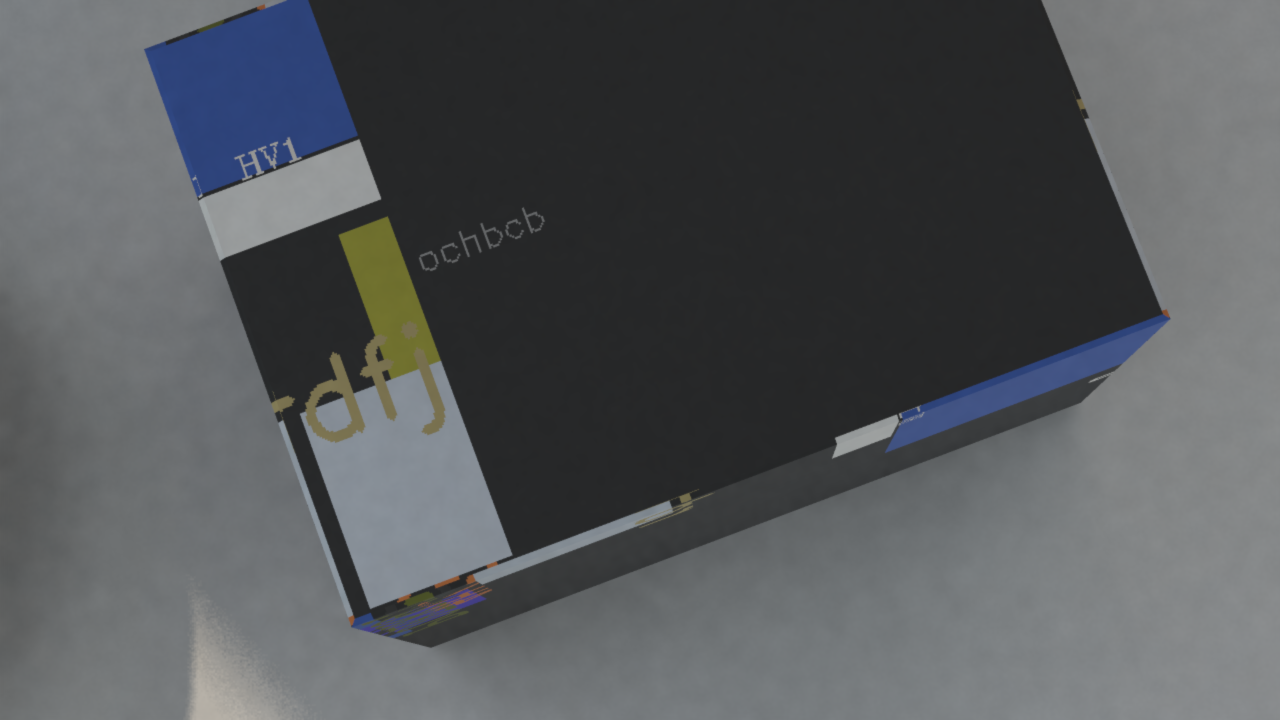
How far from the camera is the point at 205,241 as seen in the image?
1.470ft

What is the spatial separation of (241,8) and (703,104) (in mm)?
125

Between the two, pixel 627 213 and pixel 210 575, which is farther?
pixel 210 575

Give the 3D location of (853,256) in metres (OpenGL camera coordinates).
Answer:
(0.026, 0.013, -0.350)

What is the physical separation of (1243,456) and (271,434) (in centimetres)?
15.1

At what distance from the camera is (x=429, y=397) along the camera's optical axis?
35.0 cm

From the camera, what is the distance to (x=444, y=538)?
0.347m

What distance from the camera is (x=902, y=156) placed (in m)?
0.352

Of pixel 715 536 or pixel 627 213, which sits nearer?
pixel 627 213

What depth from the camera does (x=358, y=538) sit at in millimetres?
348

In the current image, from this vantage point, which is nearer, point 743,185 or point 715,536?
point 743,185

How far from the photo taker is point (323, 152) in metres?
0.354

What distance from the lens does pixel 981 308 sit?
349 millimetres

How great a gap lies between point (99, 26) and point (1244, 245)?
0.604 ft

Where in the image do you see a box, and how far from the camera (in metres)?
[640,267], 0.351 metres

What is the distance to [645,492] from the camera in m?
0.347

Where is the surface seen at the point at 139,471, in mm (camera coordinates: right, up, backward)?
(-78, -17, -444)

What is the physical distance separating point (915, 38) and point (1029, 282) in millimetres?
34
